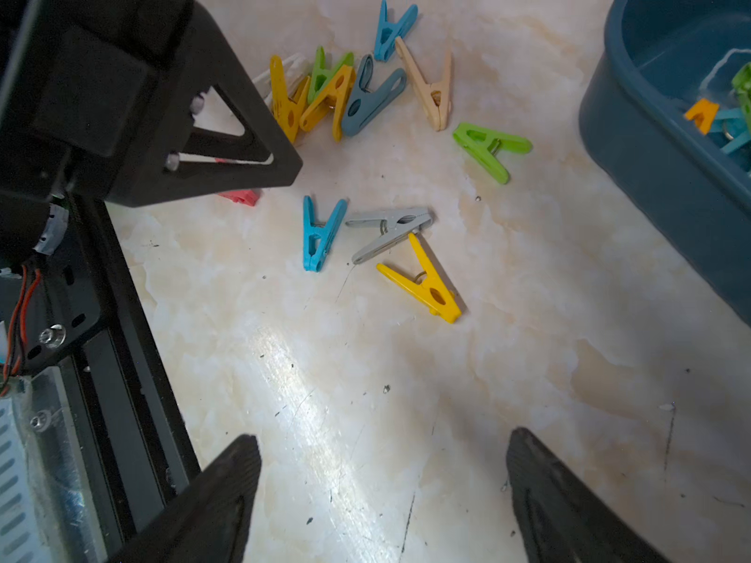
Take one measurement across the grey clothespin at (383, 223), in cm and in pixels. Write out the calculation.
Real size ≈ 2.5 cm
Endpoints: (377, 211), (395, 244)
Apparent size = √((395 − 377)² + (244 − 211)²) = 38 px
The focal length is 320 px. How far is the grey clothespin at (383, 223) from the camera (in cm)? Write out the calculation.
Depth = focal length × real size / apparent size = 320 × 2.5 / 38 = 21.1 cm
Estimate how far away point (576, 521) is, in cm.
6.6
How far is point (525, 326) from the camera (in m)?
0.184
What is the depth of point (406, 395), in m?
0.184
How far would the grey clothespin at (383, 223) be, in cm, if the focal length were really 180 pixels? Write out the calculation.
Depth = focal length × real size / apparent size = 180 × 2.5 / 38 = 11.8 cm
